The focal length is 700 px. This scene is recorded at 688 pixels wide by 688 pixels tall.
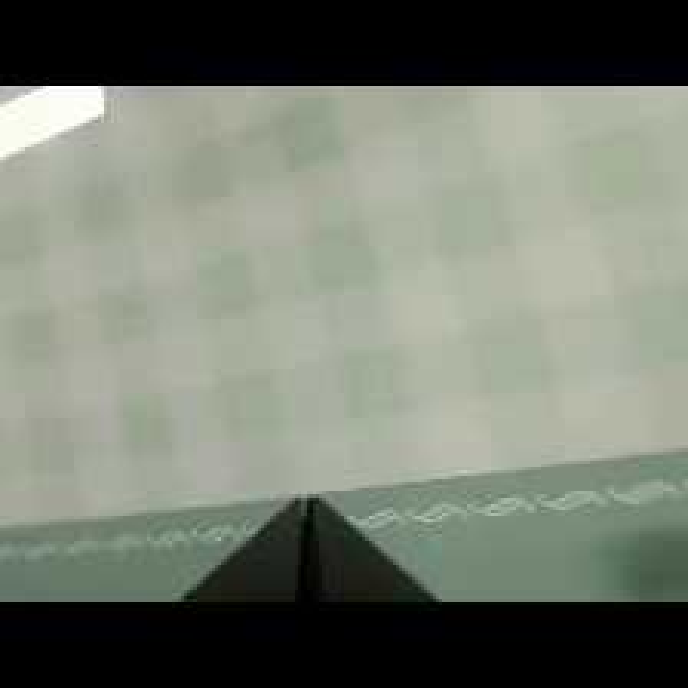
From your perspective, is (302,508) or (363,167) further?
(363,167)

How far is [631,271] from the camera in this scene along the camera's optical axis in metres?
0.367

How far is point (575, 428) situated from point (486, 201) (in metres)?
0.134

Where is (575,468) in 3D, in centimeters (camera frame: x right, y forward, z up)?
(14.8, 37.6, -4.6)

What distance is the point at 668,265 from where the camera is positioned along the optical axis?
36.1 centimetres

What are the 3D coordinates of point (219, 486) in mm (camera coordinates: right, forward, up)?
(-51, 453, -67)

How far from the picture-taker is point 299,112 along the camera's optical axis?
1.421 feet

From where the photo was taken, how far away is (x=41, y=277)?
505 millimetres

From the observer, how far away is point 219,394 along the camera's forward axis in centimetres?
45.5

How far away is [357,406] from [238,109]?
8.05 inches

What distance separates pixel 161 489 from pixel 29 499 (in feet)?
0.358

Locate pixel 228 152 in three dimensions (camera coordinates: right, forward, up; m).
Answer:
(-0.045, 0.451, 0.148)

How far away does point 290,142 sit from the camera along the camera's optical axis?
436mm

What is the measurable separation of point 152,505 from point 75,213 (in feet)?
0.691

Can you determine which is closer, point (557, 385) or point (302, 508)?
point (302, 508)

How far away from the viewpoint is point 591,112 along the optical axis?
0.374 metres

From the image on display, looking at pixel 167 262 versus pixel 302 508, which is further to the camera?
pixel 167 262

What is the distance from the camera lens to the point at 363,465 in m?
0.418

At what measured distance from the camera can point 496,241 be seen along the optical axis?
391 millimetres

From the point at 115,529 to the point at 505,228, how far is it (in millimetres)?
316

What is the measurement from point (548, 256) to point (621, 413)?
92mm
